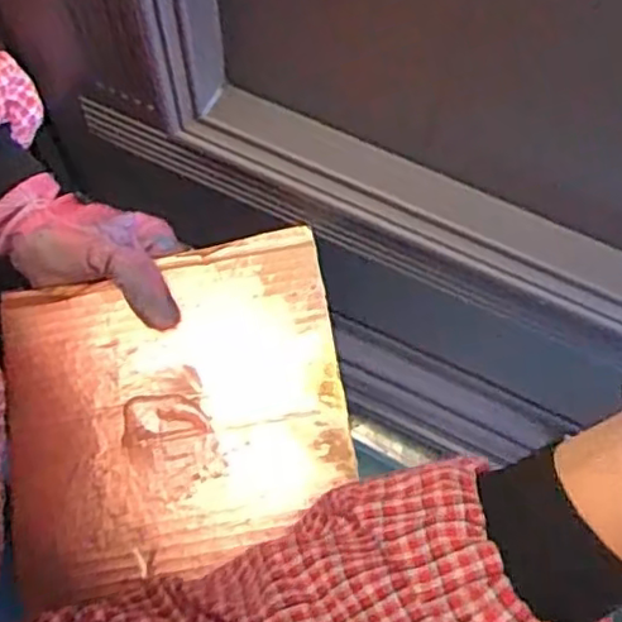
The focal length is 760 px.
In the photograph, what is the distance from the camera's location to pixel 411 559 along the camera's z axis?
27.1cm

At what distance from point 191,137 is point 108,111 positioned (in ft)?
0.207

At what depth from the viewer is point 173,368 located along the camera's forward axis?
410mm

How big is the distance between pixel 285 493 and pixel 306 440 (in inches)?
1.16

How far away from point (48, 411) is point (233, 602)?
0.167 metres

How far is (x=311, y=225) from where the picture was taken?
1.408 ft

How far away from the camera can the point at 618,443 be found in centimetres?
25.8

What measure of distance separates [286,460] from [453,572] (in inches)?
5.94

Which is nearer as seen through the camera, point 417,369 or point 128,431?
point 128,431

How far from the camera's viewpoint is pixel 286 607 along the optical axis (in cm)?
28.9

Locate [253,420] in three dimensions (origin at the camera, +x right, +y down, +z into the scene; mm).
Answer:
(-31, 58, 405)

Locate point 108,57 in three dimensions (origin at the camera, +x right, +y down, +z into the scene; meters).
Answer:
(-0.118, -0.147, 0.441)

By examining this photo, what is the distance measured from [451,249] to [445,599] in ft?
0.591

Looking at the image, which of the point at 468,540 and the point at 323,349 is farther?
the point at 323,349

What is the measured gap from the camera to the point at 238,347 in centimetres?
41.7

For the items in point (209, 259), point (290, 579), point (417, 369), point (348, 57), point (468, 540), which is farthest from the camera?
point (417, 369)

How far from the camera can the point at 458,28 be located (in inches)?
14.50

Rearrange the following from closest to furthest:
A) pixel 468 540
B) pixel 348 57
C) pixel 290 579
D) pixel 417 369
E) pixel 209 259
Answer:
pixel 468 540
pixel 290 579
pixel 348 57
pixel 209 259
pixel 417 369

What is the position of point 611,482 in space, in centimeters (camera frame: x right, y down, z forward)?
(9.9, 5.6, 25.2)

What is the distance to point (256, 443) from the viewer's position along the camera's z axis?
0.402 metres

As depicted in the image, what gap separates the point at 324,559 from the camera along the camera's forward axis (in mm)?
297

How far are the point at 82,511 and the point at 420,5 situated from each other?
0.994 ft

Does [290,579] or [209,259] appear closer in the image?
[290,579]
